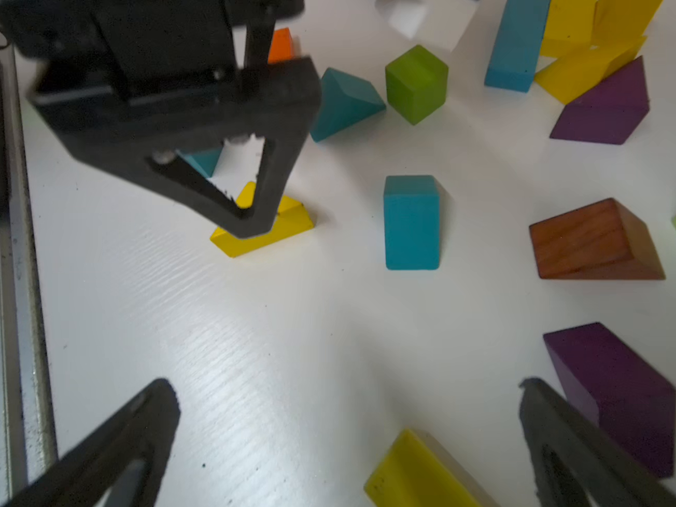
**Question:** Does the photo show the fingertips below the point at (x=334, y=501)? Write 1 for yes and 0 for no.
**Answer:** 0

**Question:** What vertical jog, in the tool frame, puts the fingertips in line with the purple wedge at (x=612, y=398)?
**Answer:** 3 centimetres down

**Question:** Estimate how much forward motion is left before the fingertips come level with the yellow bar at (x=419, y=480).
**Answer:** ~2 centimetres

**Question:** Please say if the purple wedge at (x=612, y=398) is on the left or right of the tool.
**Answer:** Right

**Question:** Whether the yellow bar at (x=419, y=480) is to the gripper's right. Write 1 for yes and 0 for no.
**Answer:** 1

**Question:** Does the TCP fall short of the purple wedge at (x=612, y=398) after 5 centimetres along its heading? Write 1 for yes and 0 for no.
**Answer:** 0

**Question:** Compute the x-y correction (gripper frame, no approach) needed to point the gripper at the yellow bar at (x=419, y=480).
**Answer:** 3 centimetres right, then 7 centimetres down

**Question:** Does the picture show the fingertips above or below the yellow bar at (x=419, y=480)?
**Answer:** Above

